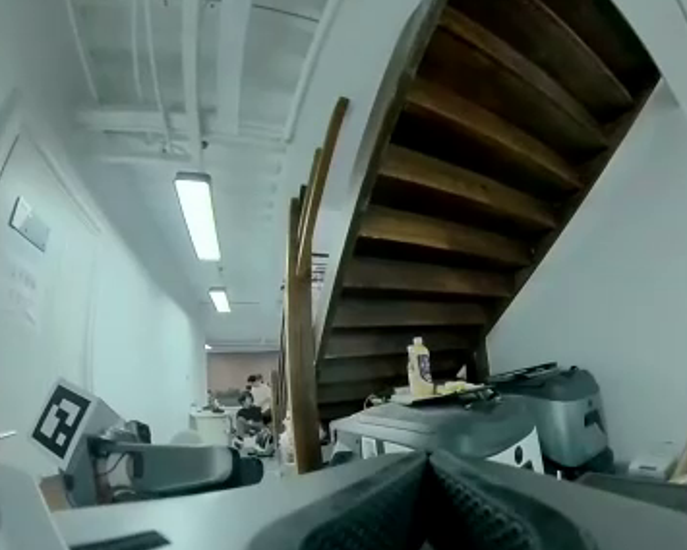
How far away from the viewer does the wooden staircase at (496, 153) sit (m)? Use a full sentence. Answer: Along the camera's viewing axis, the wooden staircase at (496, 153) is 1.17 m out.
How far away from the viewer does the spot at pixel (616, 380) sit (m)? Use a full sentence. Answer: Along the camera's viewing axis, the spot at pixel (616, 380) is 1.02 m out.
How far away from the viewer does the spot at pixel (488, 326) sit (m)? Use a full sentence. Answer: Along the camera's viewing axis, the spot at pixel (488, 326) is 2.00 m out.
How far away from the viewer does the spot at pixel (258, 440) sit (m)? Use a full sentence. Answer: Along the camera's viewing axis, the spot at pixel (258, 440) is 4.62 m out.
